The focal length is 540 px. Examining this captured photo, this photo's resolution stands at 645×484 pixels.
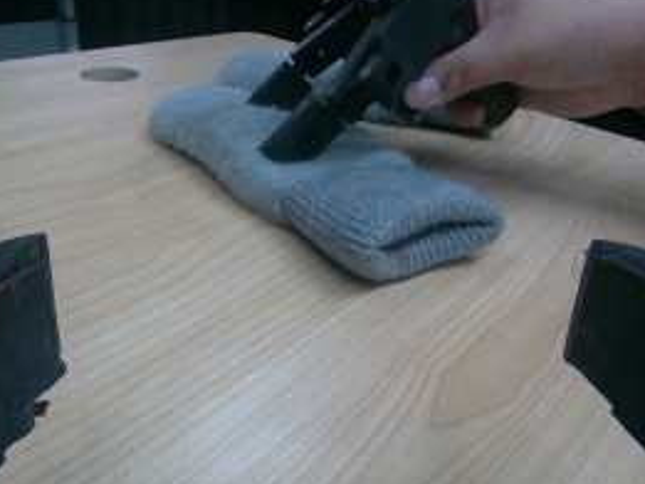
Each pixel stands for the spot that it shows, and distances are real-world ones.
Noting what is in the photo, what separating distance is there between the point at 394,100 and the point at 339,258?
83mm

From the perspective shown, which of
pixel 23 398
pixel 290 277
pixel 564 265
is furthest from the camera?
pixel 564 265

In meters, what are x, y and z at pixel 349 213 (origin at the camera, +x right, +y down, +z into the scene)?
(0.011, -0.012, 0.228)

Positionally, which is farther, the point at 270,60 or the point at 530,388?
the point at 270,60

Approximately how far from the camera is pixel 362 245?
22.0 centimetres

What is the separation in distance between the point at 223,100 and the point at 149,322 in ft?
0.581

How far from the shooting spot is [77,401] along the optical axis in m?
0.157

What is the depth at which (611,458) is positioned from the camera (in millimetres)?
170

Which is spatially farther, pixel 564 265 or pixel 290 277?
pixel 564 265

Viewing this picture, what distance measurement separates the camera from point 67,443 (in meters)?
0.144

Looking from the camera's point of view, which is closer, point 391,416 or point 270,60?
point 391,416

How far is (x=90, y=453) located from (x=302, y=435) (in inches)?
2.40

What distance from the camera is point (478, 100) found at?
29.4cm

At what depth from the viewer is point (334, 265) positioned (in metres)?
0.242

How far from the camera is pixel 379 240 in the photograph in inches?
8.62

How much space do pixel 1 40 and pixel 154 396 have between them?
1029 millimetres

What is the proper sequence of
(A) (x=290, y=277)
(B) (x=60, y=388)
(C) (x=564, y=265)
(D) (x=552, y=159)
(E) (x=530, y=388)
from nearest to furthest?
1. (B) (x=60, y=388)
2. (E) (x=530, y=388)
3. (A) (x=290, y=277)
4. (C) (x=564, y=265)
5. (D) (x=552, y=159)

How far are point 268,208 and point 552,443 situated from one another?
0.500 ft

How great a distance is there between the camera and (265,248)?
0.246m

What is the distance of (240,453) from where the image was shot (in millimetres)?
151

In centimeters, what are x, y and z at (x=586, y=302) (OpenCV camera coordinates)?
(4.3, 1.0, 9.3)

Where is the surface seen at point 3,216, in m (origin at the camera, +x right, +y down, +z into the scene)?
(-0.151, -0.012, 0.238)

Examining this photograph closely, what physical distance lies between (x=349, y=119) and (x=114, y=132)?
16.8 cm
